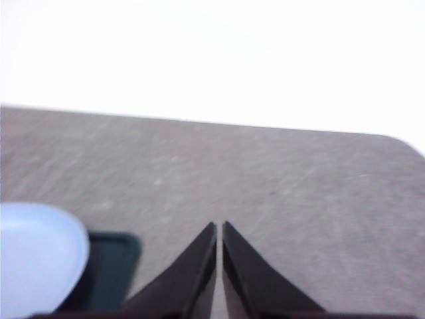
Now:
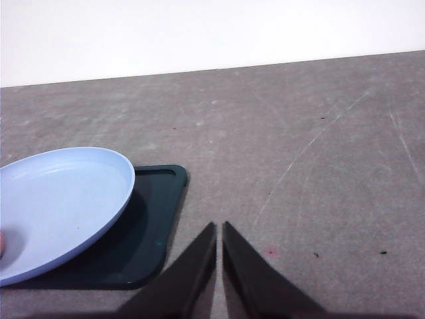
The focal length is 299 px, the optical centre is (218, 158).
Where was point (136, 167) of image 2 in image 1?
[88, 231]
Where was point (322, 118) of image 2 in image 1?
[271, 193]
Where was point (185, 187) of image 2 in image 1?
[138, 261]
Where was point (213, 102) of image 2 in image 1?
[172, 159]
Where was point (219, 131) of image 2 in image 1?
[176, 195]
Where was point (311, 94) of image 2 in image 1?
[263, 165]
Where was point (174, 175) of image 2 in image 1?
[126, 246]
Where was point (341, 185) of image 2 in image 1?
[284, 271]
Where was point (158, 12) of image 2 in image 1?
[128, 59]
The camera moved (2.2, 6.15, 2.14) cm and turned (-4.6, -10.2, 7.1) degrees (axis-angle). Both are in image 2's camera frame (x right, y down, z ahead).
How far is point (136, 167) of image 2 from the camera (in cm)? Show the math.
Match in image 1: (88, 231)
Lens distortion: small
With the camera's turn undone = (88, 231) rotated by (4.6, 10.2, -7.1) degrees = (157, 214)
Parallax in y = 214 - 167 = 47 px
Pixels from centre = 214 - 158 = 56 px
Depth = (focal length × move down - pixels from centre × move ahead) / parallax = (299 × 6.15 - 56 × 2.14) / 47 = (1838.85 - 119.84) / 47 = 1719.01 / 47 = 36.6 cm
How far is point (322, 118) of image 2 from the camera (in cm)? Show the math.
Match in image 1: (271, 193)
Lens distortion: small
With the camera's turn undone = (271, 193) rotated by (4.6, 10.2, -7.1) degrees = (330, 159)
Parallax in y = 159 - 118 = 41 px
Pixels from centre = 159 - 158 = 1 px
Depth = (focal length × move down - pixels from centre × move ahead) / parallax = (299 × 6.15 - 1 × 2.14) / 41 = (1838.85 - 2.14) / 41 = 1836.71 / 41 = 44.8 cm
